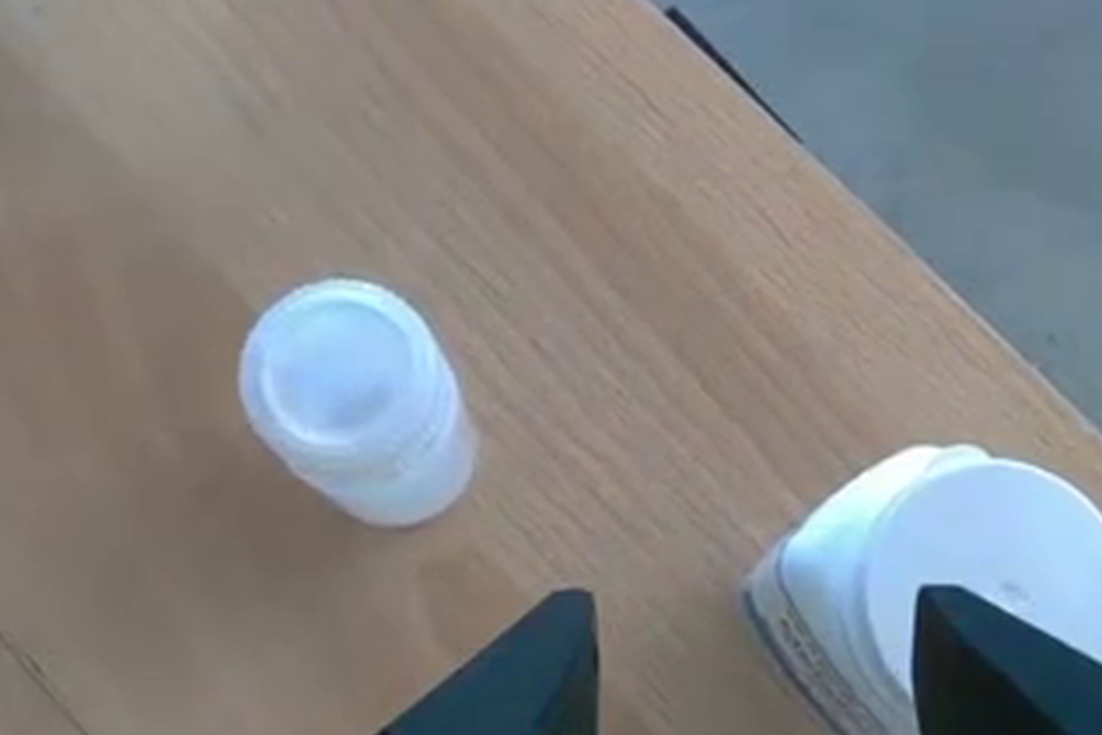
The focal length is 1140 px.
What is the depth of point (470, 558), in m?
0.235
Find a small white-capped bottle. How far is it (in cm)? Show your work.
Position in the image: (351, 397)
Endpoints: (294, 473), (433, 334)
Apparent size = sqrt((433 - 294)**2 + (473 - 334)**2) = 197 px
True size ~ 3.3 cm
Distance = focal length * true size / apparent size = 1140 * 3.3 / 197 = 19.1 cm
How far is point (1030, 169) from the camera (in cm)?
136.0
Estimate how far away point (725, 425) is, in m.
0.245
